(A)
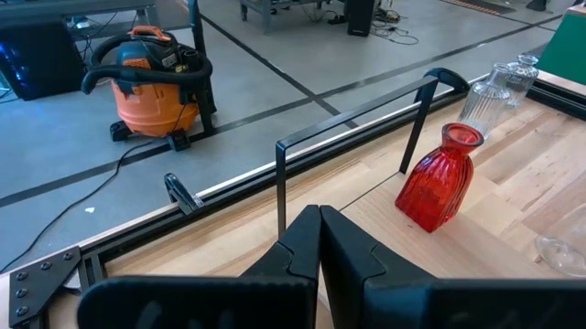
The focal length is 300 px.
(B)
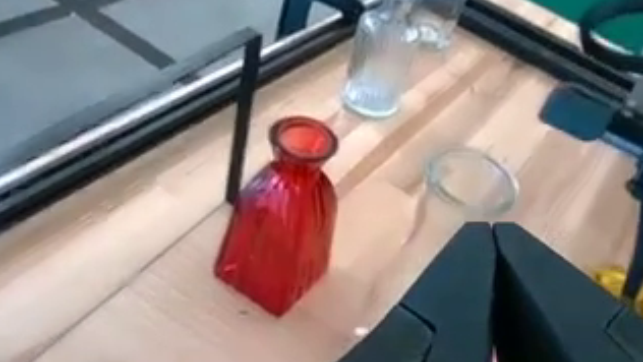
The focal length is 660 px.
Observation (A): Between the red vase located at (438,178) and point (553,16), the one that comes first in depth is the red vase located at (438,178).
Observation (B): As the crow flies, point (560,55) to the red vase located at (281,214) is 1.9 feet.
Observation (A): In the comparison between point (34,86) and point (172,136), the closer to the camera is point (172,136).
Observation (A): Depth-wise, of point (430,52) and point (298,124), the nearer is point (298,124).
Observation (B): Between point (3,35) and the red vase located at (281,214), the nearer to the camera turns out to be the red vase located at (281,214).
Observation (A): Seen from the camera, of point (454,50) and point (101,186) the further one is point (454,50).
